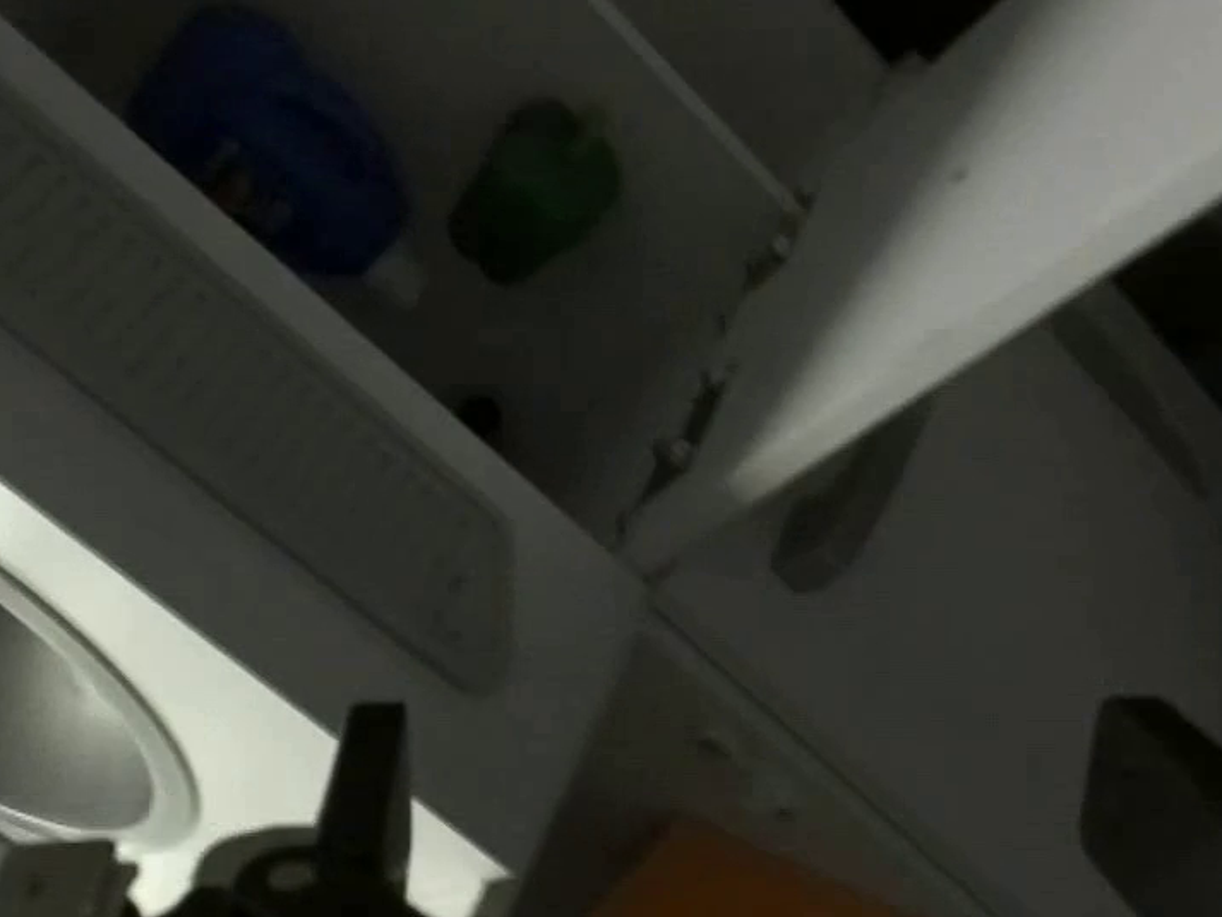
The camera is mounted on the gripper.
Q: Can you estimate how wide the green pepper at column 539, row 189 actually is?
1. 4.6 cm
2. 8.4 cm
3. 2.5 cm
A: 1
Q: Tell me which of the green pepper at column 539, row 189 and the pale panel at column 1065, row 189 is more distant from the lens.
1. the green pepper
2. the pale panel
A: 1
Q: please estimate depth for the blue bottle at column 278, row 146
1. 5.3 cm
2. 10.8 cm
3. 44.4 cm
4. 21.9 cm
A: 3
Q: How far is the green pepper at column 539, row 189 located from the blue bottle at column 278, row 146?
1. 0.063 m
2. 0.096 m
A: 2
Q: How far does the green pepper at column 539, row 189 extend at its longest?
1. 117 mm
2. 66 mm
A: 2
